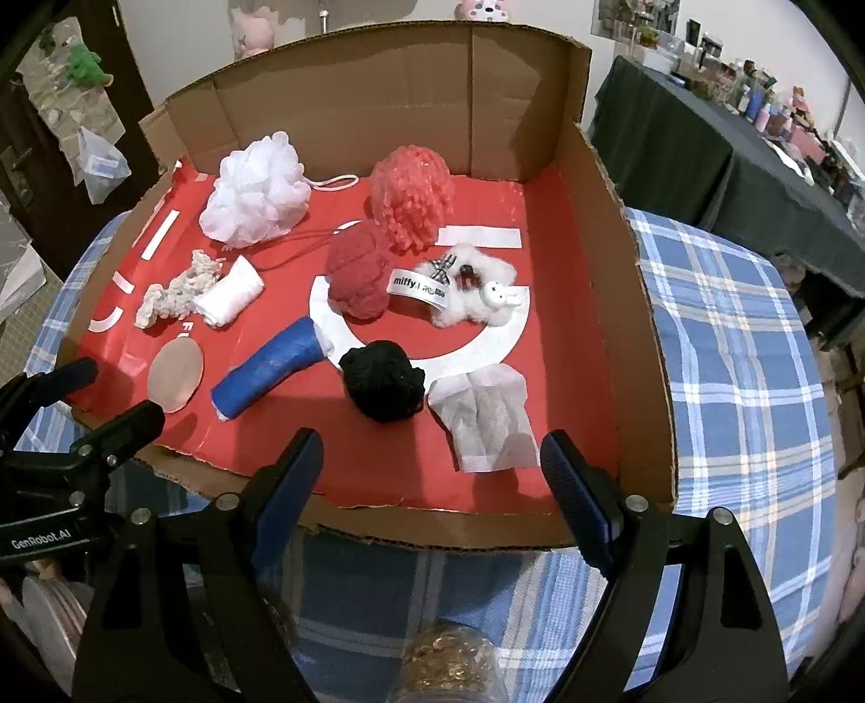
If pixel rows were numbered from the bottom of the photo upward, which of the red sponge near column 357, row 276 or the black yarn ball near column 381, row 382 would sit on a higher-numbered row? The red sponge
With x growing to the right, is centre_x minus the blue roll near column 271, row 368's x greater than zero? Yes
Taking x to grow rightward, would the offset dx = x_centre - x_object for the blue roll near column 271, row 368 be negative or positive? Positive
